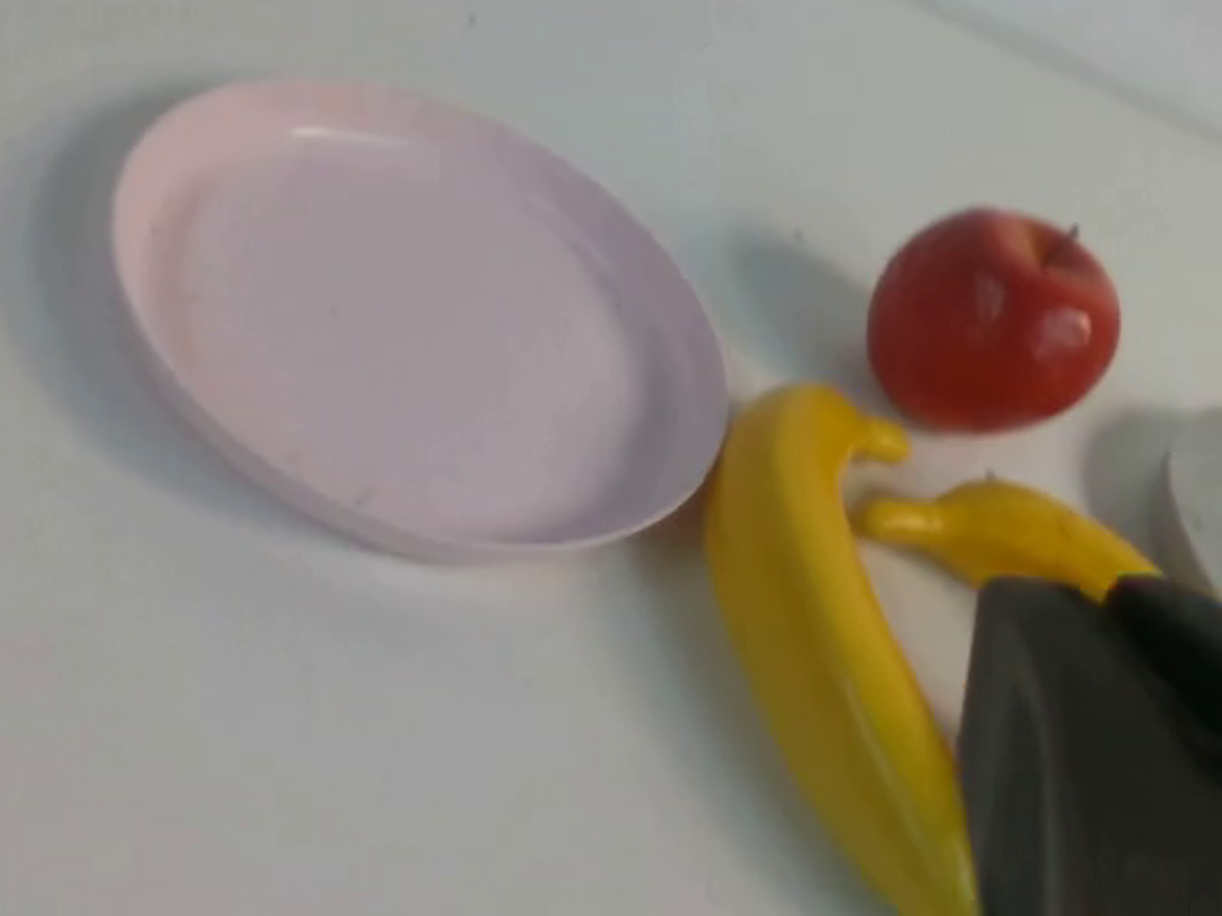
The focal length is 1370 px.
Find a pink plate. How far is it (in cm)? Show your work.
Location: (423, 330)
Endpoints: (132, 158), (693, 488)
Size in the image = sqrt((693 - 132)**2 + (488 - 158)**2) = 651 px
Physical size ~ 18.0 cm
Distance = focal length * physical size / size in the image = 1370 * 18.0 / 651 = 37.9 cm
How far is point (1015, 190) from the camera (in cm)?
63.4
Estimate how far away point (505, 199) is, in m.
0.466
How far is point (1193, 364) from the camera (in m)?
0.582
